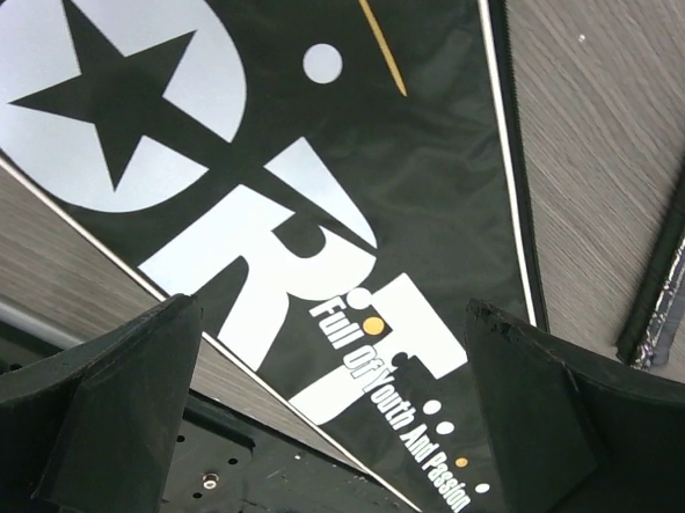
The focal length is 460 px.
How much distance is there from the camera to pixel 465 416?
304 millimetres

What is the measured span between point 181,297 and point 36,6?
12.4cm

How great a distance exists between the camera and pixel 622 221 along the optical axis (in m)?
0.271

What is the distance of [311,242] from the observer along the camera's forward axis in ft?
0.751

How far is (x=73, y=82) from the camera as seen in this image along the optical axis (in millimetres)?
177

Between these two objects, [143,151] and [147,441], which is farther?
[143,151]

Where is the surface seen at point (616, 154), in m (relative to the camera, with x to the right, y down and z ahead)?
(0.152, -0.057, 0.250)

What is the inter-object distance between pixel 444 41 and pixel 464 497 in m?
0.316

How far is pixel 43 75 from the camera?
0.572ft

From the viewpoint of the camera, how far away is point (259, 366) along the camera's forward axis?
25.5 centimetres

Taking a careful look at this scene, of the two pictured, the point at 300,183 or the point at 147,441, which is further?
the point at 300,183

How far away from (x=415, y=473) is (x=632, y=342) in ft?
0.563

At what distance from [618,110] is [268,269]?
0.202m

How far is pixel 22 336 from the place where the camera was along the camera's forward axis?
23.8 centimetres

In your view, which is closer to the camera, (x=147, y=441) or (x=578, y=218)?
(x=147, y=441)

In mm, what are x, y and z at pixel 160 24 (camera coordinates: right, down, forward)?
(-71, -90, 175)

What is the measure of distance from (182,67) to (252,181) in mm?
55

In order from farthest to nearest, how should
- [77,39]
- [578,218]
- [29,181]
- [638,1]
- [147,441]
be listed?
[578,218]
[638,1]
[29,181]
[77,39]
[147,441]

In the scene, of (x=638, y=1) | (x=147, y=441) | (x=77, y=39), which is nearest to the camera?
(x=147, y=441)

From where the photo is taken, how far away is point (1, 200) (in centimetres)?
20.8

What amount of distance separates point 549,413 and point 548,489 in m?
0.016

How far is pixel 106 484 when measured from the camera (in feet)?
0.288

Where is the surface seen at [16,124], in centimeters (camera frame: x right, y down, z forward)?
(-13.1, -5.3, 18.0)
